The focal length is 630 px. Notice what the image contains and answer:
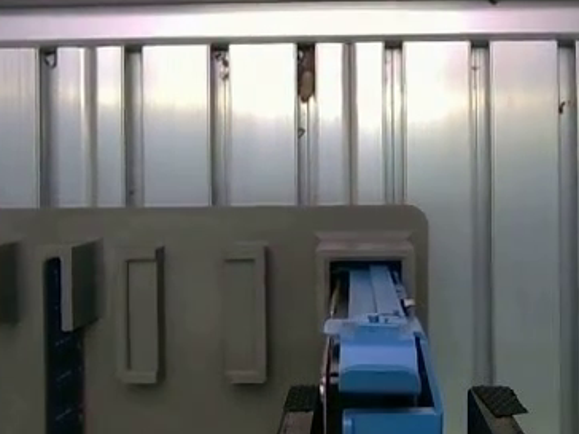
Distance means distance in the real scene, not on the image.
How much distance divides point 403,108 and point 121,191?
0.440ft

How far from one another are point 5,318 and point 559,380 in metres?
0.247

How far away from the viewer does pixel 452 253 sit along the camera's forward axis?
0.283m

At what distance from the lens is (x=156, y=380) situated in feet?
0.936

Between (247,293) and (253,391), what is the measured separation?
0.046m

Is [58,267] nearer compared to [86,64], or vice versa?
[58,267]

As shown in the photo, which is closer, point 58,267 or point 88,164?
point 58,267

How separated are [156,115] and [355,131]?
0.301 ft

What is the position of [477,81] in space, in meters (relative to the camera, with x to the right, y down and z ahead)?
(0.087, -0.062, 0.280)

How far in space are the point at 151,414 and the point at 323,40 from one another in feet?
0.608

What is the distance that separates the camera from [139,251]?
0.280m

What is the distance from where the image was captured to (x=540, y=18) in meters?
0.272

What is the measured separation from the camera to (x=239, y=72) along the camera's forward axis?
11.39 inches

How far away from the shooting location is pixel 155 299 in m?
0.283

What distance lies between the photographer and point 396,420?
0.132 metres

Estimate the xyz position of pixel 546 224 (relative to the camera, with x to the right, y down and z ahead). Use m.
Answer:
(0.117, 0.004, 0.279)

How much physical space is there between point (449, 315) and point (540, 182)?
0.242 feet

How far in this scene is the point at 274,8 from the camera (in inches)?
11.27

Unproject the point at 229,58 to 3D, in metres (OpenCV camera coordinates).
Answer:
(-0.027, -0.073, 0.290)

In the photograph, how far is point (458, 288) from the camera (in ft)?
0.930
